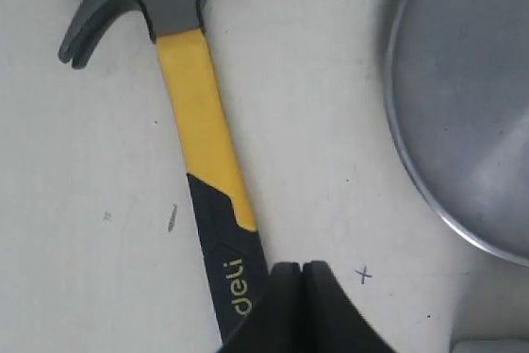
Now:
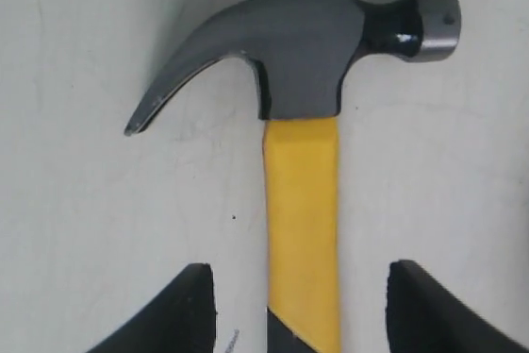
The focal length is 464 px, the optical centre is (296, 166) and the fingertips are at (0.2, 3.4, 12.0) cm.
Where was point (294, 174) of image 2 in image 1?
[180, 70]
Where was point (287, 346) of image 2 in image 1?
[201, 194]
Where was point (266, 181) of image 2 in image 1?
[164, 81]
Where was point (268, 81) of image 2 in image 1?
[147, 11]
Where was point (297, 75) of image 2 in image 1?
[165, 2]
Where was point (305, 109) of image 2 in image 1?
[177, 25]
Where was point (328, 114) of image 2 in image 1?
[195, 26]
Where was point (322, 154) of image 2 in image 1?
[196, 54]
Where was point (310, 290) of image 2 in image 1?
[210, 150]
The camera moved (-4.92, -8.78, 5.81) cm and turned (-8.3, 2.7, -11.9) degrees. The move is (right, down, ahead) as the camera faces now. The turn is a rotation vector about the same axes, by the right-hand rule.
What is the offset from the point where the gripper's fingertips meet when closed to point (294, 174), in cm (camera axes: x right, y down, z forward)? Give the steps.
Same point in image 1: (180, 70)
Lens distortion: small
With the camera's turn undone = (180, 70) rotated by (8.3, -2.7, 11.9) degrees = (182, -30)
Disparity in y = -30 - 174 = -204 px
Pixels from centre = -30 - 166 = -196 px
Depth = (focal length × move down - pixels from centre × move ahead) / disparity = (464 × (-8.78) - (-196) × 5.81) / (-204) = (-4073.92 - (-1138.76)) / (-204) = -2935.16 / (-204) = 14.4 cm
Right of the camera = (x - centre x) × depth / focal length = (294 - 296) × 14.4 / 464 = -0.1 cm
Down from the camera = (y - centre y) × depth / focal length = (174 - 166) × 14.4 / 464 = 0.2 cm
From the fingertips = (right, down, depth) - fingertips = (-0.1, 0.2, 14.4) - (0.2, 3.4, 12.0) = (-0.3, -3.2, 2.4) cm
Is that point where the fingertips would close? no
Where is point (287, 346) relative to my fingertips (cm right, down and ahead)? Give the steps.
Same point in image 1: (201, 194)
Lens distortion: small
With the camera's turn undone = (201, 194) rotated by (8.3, -2.7, 11.9) degrees = (181, 104)
Disparity in y = 104 - 346 = -242 px
Pixels from centre = 104 - 166 = -62 px
Depth = (focal length × move down - pixels from centre × move ahead) / disparity = (464 × (-8.78) - (-62) × 5.81) / (-242) = (-4073.92 - (-360.22)) / (-242) = -3713.7 / (-242) = 15.3 cm
Right of the camera = (x - centre x) × depth / focal length = (287 - 296) × 15.3 / 464 = -0.3 cm
Down from the camera = (y - centre y) × depth / focal length = (346 - 166) × 15.3 / 464 = 5.9 cm
From the fingertips = (right, down, depth) - fingertips = (-0.3, 5.9, 15.3) - (0.2, 3.4, 12.0) = (-0.5, 2.5, 3.3) cm
Is that point where the fingertips would close? no
